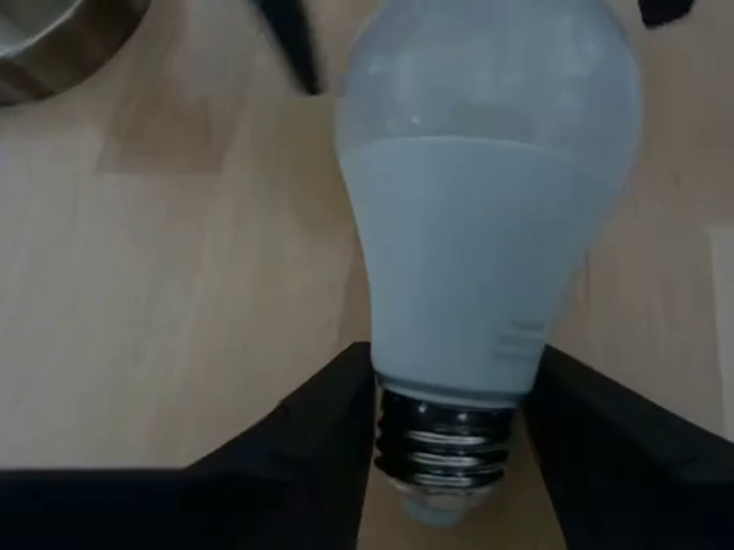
Tell me if the spot at 575,350 is nearer to the camera than 5 centimeters. Write 1 for yes and 0 for no. Answer: 0
How far away from the viewer does the white lightbulb at pixel 482,199 sit? Answer: 7.8 centimeters
How much is the distance from the spot at 635,423 to the white lightbulb at pixel 482,199? Answer: 4.0 centimeters
Estimate how far from the lens the spot at 66,148 is. Answer: 17.7 centimeters
